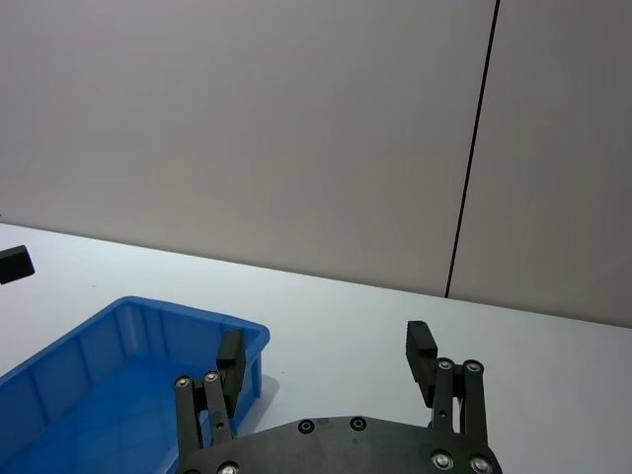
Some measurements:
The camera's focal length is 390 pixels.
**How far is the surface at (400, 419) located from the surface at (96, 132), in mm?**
637 millimeters.

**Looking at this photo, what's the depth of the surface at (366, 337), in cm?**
47.9 centimeters.

